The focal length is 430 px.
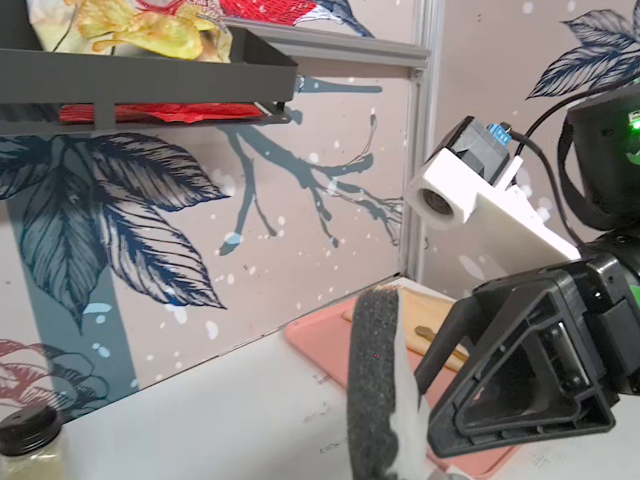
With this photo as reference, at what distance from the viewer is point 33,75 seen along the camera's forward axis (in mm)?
345

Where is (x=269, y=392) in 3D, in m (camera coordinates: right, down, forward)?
(-0.062, 0.189, 0.584)

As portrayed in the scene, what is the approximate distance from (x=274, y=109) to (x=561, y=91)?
17.95 inches

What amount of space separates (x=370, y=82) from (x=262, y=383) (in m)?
0.516

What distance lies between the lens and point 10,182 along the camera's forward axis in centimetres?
50.2

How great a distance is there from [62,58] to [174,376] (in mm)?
442

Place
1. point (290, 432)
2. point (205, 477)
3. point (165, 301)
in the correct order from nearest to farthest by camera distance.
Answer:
point (205, 477) < point (290, 432) < point (165, 301)

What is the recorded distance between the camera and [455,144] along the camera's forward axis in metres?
0.204

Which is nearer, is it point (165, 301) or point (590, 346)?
point (590, 346)

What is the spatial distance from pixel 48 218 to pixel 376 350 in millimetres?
525

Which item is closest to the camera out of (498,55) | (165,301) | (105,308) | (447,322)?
(447,322)

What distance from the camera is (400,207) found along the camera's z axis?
0.927 metres

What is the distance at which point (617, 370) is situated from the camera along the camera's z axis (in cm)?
16.9

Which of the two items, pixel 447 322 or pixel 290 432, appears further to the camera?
pixel 290 432

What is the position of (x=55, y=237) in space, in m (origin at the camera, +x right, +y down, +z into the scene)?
(-0.293, -0.001, 0.539)

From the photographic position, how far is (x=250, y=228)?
0.701m

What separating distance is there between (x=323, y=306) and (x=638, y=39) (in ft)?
2.110

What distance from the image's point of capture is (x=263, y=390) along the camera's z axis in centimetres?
58.5

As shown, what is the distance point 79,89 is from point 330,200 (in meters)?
0.479

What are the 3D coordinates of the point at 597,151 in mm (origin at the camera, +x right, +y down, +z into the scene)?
(152, -45, 220)

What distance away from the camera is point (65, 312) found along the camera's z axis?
0.559 metres

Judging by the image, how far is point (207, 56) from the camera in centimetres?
43.7

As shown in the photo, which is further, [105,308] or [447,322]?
[105,308]
